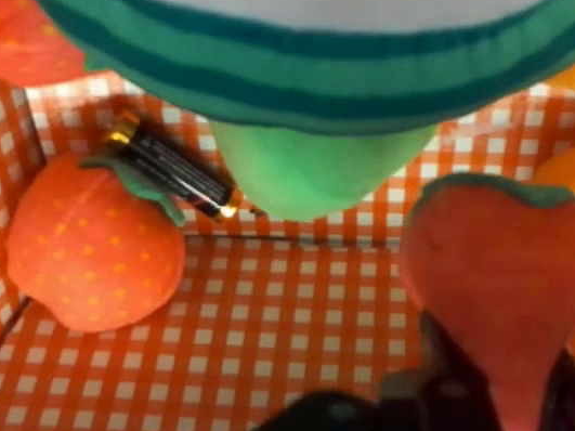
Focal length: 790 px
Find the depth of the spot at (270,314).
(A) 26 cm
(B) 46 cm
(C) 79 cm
A
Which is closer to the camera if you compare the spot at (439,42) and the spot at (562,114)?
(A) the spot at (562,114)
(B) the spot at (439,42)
B
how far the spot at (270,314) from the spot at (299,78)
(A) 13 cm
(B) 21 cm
A
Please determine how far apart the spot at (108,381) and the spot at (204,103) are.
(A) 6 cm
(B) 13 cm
B
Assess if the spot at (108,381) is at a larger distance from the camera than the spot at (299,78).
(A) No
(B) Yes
B
